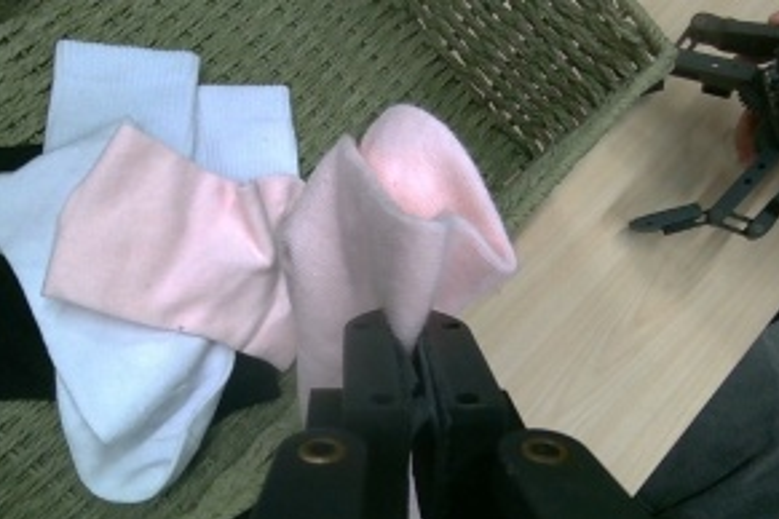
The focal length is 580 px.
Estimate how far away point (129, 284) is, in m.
0.25
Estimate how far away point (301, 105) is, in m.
0.32
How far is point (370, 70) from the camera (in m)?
0.34
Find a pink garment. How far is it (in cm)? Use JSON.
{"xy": [167, 258], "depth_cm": 25.8}
